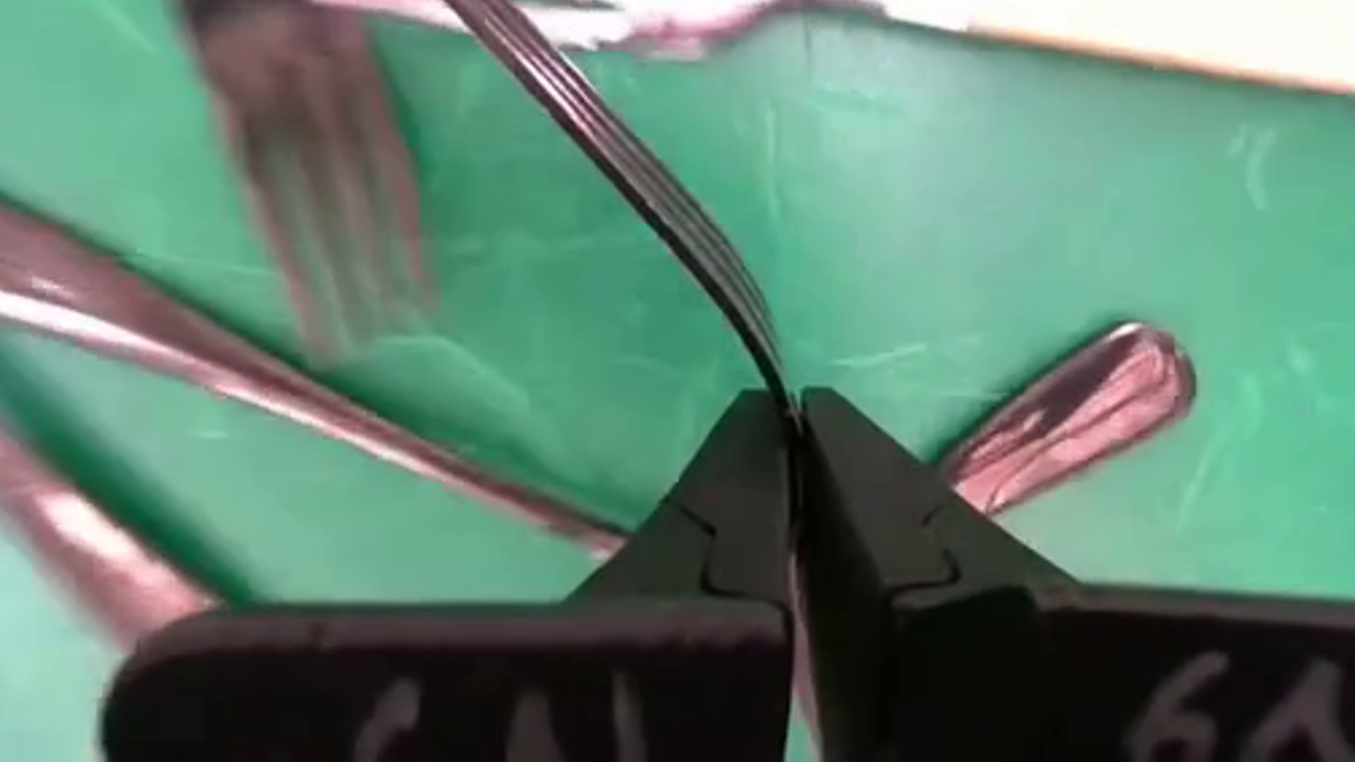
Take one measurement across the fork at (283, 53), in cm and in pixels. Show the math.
Physical size: about 2.6 cm
Edge pixels: (207, 82), (361, 25)
Size in pixels = sqrt((361 - 207)^2 + (82 - 25)^2) = 164 px
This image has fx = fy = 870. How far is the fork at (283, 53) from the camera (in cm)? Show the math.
Depth = focal length * physical size / size in pixels = 870 * 2.6 / 164 = 13.8 cm
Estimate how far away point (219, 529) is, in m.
0.149
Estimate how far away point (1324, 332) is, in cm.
14.0
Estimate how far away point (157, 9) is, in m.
0.136
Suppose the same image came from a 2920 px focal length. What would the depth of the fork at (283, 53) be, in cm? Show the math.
Depth = focal length * physical size / size in pixels = 2920 * 2.6 / 164 = 46.3 cm
